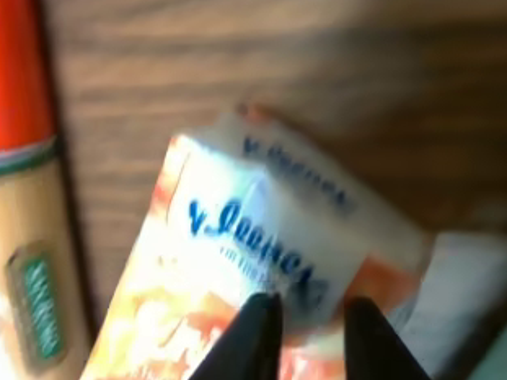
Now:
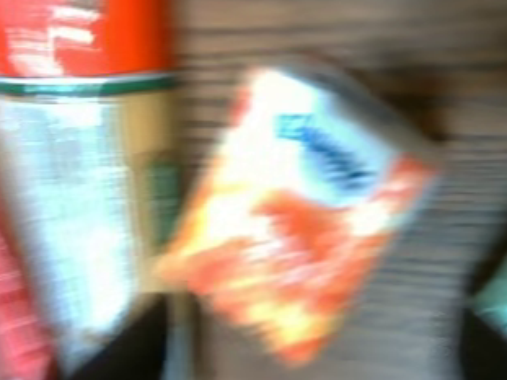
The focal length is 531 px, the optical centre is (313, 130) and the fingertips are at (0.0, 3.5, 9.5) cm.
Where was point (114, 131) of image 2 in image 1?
out of view
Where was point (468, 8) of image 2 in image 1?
[411, 63]
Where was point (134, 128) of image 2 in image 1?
out of view
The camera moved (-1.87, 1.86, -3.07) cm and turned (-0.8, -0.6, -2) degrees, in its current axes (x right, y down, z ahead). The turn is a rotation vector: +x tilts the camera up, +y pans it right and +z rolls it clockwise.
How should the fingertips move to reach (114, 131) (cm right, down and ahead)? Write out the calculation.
In image 1: out of view, so can't triangulate
Estimated depth ≈ 15.1 cm
Right of the camera = (x − centre x) × depth / focal length = (114 − 313) × 15.1 / 531 = -5.7 cm
Down from the camera = (y − centre y) × depth / focal length = (131 − 130) × 15.1 / 531 = 0.0 cm
Offset = (right, down, depth) − fingertips = (-5.7, 0.0, 15.1) − (0.0, 3.5, 9.5) = (-5.7, -3.5, 5.6) cm
If I closed now, would that point be between the fingertips? no
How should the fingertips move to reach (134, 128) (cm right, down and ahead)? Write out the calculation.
In image 1: out of view, so can't triangulate
Estimated depth ≈ 15.3 cm
Right of the camera = (x − centre x) × depth / focal length = (134 − 313) × 15.3 / 531 = -5.2 cm
Down from the camera = (y − centre y) × depth / focal length = (128 − 130) × 15.3 / 531 = -0.1 cm
Offset = (right, down, depth) − fingertips = (-5.2, -0.1, 15.3) − (0.0, 3.5, 9.5) = (-5.2, -3.6, 5.8) cm
If I closed now, would that point be between the fingertips? no
